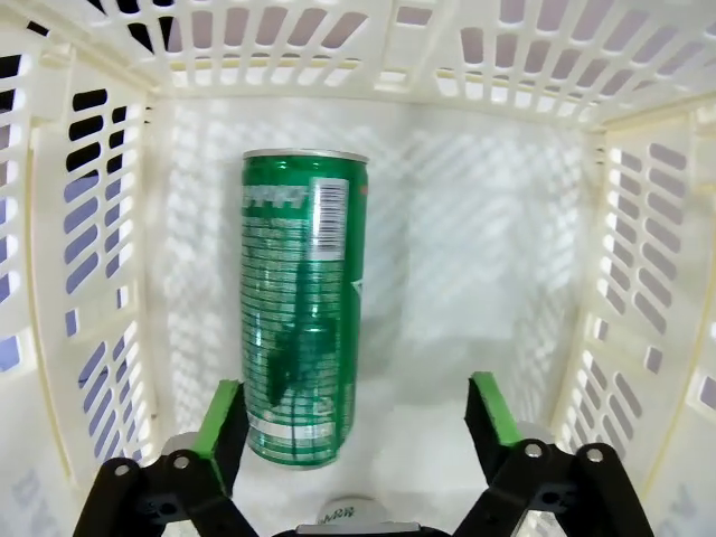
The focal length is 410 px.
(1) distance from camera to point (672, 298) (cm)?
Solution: 12.8 centimeters
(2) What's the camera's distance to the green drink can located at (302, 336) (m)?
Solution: 0.144 meters
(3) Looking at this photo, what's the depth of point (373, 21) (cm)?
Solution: 10.5 centimeters
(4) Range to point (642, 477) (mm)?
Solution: 127 millimeters
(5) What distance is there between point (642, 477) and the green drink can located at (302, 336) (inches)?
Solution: 6.2 inches
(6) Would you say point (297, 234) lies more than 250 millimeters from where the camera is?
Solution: No
